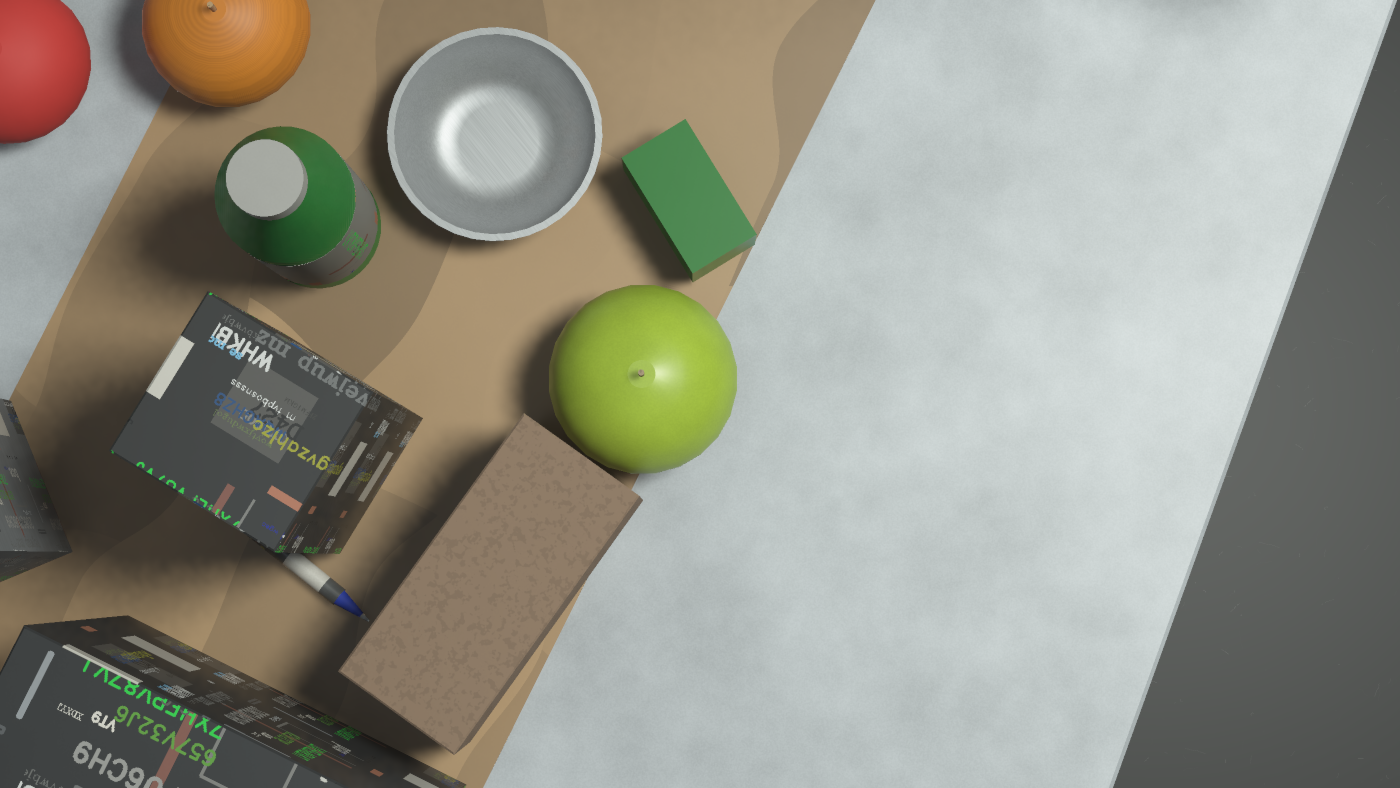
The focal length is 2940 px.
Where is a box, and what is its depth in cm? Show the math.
Location: (265, 432)
Edge pixels: (216, 515), (315, 353)
Span in pixels = √((315 − 216)² + (515 − 353)²) = 190 px
True span ≈ 7.0 cm
Depth = focal length × true span ÷ span in pixels = 2940 × 7.0 ÷ 190 = 108.3 cm
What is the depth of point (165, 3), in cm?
124.4
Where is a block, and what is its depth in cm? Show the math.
Location: (689, 200)
Edge pixels: (651, 139), (726, 261)
Span in pixels = √((726 − 651)² + (261 − 139)²) = 143 px
True span ≈ 6.2 cm
Depth = focal length × true span ÷ span in pixels = 2940 × 6.2 ÷ 143 = 127.5 cm
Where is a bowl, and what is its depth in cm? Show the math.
Location: (494, 134)
Edge pixels: (387, 134), (601, 134)
Span in pixels = 601 − 387 = 214 px
True span ≈ 9.3 cm
Depth = focal length × true span ÷ span in pixels = 2940 × 9.3 ÷ 214 = 127.8 cm
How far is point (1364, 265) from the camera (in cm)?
203.3
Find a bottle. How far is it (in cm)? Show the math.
Location: (297, 207)
Edge pixels: (255, 257), (342, 158)
Span in pixels = √((342 − 255)² + (257 − 158)²) = 132 px
True span ≈ 5.3 cm
Depth = focal length × true span ÷ span in pixels = 2940 × 5.3 ÷ 132 = 118.0 cm
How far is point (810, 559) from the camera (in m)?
1.293
